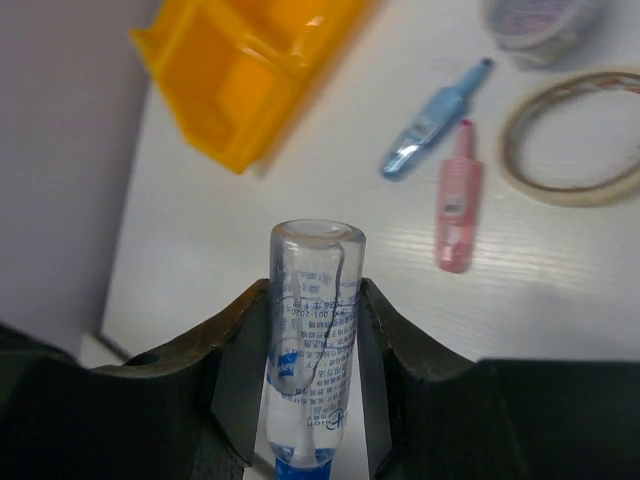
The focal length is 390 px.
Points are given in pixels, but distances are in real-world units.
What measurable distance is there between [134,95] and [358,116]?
0.524 metres

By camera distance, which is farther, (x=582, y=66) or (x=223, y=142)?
(x=223, y=142)

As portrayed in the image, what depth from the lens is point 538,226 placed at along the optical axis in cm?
25.9

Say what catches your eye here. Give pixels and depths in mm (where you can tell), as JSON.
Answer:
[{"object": "small jar", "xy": [540, 25], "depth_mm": 236}, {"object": "beige tape ring", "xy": [570, 196]}, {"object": "blue-and-white tube", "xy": [310, 300], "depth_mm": 122}]

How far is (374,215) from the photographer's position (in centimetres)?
34.2

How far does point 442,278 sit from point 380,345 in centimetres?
22.4

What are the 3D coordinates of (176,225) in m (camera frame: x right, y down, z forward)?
(-0.214, -0.016, 0.550)

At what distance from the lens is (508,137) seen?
10.63 inches

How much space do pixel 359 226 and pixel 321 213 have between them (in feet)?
0.158

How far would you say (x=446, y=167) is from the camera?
294 millimetres

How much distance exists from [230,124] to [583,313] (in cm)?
42.7

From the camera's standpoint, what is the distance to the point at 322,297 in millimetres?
122

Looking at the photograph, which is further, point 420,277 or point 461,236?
point 420,277

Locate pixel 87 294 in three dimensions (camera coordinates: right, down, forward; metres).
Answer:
(-0.424, 0.101, 0.682)

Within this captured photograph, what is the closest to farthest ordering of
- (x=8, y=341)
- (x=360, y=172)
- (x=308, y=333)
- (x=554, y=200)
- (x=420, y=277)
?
(x=308, y=333), (x=8, y=341), (x=554, y=200), (x=420, y=277), (x=360, y=172)

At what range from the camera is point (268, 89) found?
392mm

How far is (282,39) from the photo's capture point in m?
0.454

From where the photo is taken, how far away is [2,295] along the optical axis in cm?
59.3
